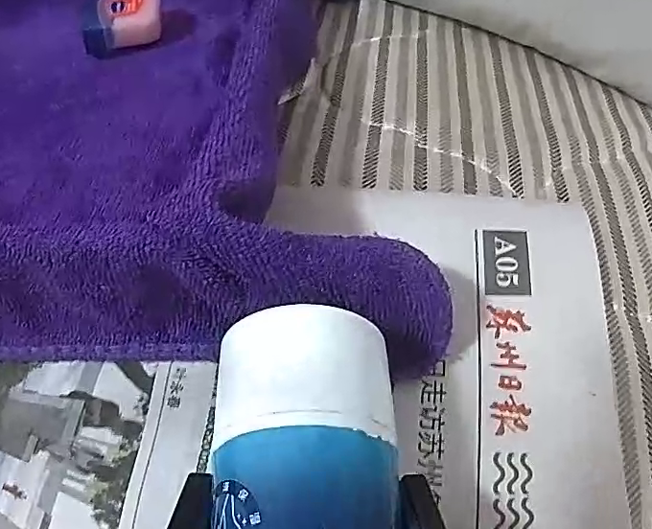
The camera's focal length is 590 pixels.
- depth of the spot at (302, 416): 3.8 inches
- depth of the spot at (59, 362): 5.7 inches
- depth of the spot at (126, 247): 4.7 inches
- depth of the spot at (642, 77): 8.2 inches
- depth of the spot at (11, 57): 9.8 inches
